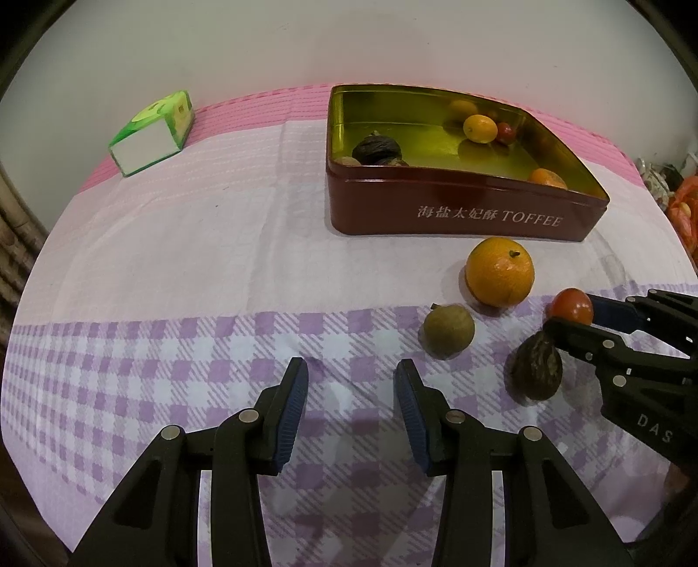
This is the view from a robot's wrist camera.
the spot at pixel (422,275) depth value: 155 mm
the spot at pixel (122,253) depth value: 172 mm
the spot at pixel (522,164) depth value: 229 mm
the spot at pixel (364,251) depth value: 164 mm
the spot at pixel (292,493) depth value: 97 mm
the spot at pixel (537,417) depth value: 110 mm
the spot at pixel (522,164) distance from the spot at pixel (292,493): 349 mm
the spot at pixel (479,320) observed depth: 140 mm
